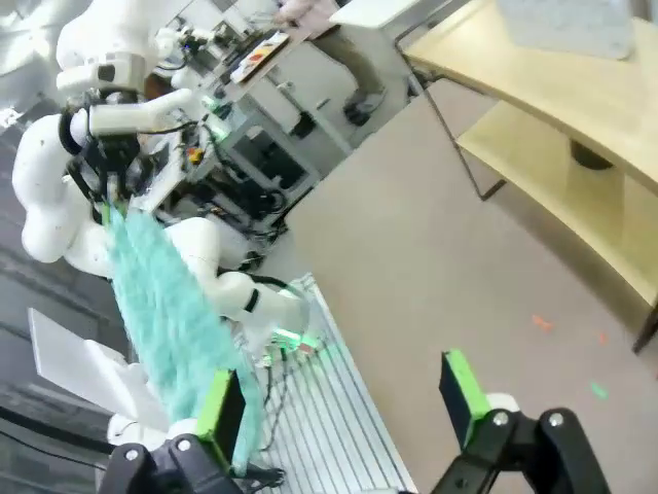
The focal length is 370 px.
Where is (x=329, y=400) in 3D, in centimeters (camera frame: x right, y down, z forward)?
(1.6, 34.3, 86.4)

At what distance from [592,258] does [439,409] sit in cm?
32.9

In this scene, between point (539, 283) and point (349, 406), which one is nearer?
point (539, 283)

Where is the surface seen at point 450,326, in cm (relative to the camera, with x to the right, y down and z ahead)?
(21.3, 11.3, 59.5)

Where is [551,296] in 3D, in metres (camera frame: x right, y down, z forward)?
(0.344, 0.057, 0.491)

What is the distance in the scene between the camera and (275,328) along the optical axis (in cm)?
92.1

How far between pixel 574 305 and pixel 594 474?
48.2 cm

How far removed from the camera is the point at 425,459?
49.2cm

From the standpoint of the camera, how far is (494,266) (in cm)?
59.8

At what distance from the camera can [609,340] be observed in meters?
0.39

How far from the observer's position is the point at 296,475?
0.81m

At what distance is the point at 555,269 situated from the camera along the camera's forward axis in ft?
1.67

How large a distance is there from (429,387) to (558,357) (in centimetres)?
21.0

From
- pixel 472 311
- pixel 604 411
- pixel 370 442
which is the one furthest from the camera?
pixel 370 442

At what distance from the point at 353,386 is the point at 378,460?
19.5cm

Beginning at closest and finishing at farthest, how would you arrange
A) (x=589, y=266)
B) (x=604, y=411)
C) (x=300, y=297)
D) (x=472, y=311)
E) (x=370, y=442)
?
(x=604, y=411)
(x=589, y=266)
(x=472, y=311)
(x=370, y=442)
(x=300, y=297)

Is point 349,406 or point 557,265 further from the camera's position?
point 349,406

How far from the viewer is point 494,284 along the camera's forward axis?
0.58m

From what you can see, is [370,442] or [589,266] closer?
[589,266]

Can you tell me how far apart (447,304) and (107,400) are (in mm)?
709

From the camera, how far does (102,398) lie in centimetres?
66.1

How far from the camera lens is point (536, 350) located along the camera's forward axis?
0.47 meters

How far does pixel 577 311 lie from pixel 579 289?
0.04 meters
